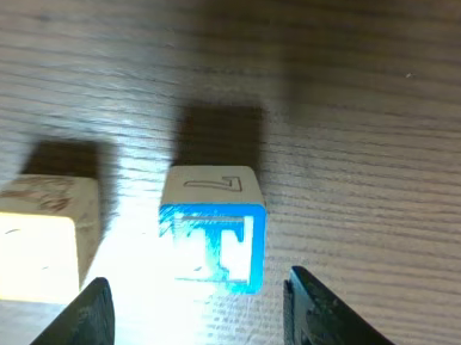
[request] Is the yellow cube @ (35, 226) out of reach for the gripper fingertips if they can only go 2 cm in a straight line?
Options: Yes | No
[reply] Yes
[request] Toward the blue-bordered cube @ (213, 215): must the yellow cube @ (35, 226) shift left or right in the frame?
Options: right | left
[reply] right
